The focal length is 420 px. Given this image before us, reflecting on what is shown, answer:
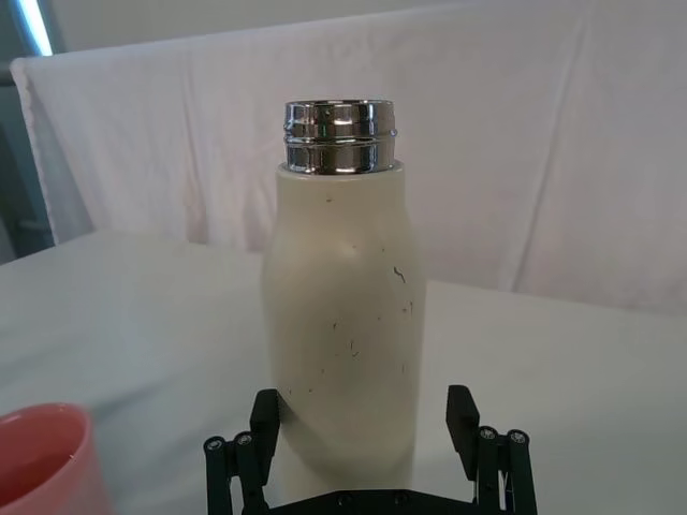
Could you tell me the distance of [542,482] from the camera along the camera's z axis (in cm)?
25.8

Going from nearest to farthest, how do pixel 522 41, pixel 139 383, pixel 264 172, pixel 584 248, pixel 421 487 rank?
pixel 421 487, pixel 139 383, pixel 522 41, pixel 584 248, pixel 264 172

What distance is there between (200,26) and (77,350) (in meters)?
0.730

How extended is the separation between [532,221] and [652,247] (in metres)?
0.123

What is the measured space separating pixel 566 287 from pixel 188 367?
42.7cm

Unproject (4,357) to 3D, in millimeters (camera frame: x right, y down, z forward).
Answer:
(-336, 92, 410)

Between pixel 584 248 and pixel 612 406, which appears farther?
pixel 584 248

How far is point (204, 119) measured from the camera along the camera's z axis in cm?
66.6

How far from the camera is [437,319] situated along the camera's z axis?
0.444 meters

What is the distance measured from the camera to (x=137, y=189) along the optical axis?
0.793m

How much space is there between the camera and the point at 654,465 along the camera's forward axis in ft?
0.872

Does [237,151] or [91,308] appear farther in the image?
[237,151]

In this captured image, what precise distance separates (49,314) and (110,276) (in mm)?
107

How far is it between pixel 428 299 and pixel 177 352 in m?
0.272

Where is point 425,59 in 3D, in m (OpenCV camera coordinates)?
(0.090, -0.237, 0.486)

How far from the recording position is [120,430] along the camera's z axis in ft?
1.028

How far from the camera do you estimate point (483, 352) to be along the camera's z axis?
38.6 centimetres

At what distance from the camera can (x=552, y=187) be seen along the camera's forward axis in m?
0.468

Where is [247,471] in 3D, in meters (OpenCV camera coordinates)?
(-0.034, 0.070, 0.141)

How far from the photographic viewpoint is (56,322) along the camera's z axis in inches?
18.49

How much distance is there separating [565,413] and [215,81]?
619 millimetres

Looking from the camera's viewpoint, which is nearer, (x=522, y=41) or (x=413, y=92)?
(x=522, y=41)

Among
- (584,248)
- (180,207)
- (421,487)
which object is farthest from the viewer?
(180,207)
